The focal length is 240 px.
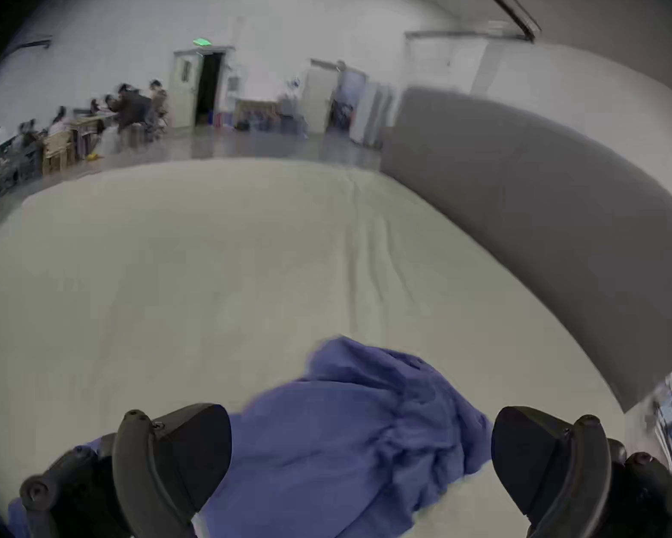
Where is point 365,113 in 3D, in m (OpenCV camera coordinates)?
(0.657, -4.177, 5.692)

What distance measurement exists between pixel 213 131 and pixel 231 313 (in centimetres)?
688.3

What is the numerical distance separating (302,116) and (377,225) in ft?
22.419

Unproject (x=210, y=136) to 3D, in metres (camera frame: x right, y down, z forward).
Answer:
(-2.901, -3.045, 4.649)

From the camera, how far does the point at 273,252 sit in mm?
482

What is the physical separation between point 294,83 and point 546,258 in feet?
23.233

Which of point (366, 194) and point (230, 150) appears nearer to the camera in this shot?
point (366, 194)

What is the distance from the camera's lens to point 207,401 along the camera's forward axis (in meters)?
0.227

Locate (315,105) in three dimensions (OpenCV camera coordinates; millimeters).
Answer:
(-689, -4576, 5895)

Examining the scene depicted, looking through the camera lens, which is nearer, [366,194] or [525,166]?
[525,166]

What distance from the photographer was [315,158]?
4.084 meters

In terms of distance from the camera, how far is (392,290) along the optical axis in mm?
461

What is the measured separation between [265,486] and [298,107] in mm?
7377

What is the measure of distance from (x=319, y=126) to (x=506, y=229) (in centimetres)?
704.8

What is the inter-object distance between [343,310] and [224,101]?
6.757m

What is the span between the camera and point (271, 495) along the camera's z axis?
0.504ft

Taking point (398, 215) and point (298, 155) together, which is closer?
point (398, 215)

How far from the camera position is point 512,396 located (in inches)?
11.65

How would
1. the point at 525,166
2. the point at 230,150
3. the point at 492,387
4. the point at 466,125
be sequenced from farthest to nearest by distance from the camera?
the point at 230,150 > the point at 466,125 > the point at 525,166 > the point at 492,387

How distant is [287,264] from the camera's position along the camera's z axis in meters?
0.459

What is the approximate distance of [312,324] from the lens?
0.355 m

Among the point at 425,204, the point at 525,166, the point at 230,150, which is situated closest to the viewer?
the point at 525,166

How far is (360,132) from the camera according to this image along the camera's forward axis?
19.803ft
